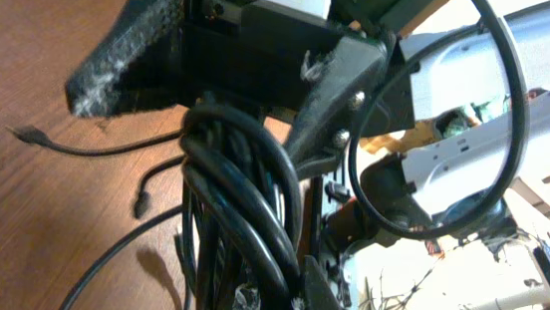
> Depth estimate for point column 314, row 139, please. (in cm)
12.1
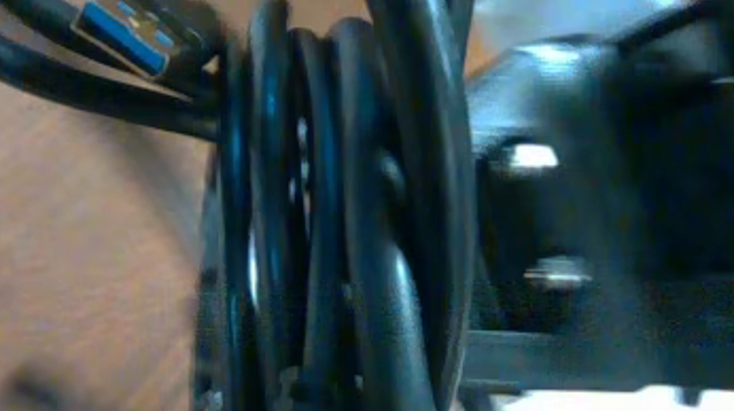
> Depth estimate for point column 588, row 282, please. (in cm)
12.6
